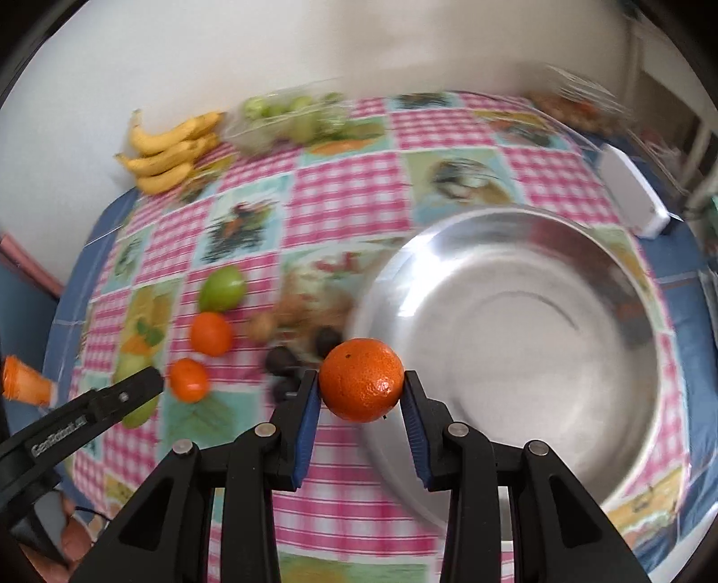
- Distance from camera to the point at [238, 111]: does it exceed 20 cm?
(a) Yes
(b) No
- (a) Yes
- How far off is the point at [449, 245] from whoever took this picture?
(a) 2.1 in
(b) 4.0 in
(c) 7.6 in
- (c) 7.6 in
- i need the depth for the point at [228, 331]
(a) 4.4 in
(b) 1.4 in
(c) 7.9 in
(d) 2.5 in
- (c) 7.9 in
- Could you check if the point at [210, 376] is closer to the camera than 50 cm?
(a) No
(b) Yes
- (b) Yes
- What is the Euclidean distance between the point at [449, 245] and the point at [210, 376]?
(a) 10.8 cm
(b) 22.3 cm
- (b) 22.3 cm
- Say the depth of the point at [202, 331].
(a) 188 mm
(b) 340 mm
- (a) 188 mm
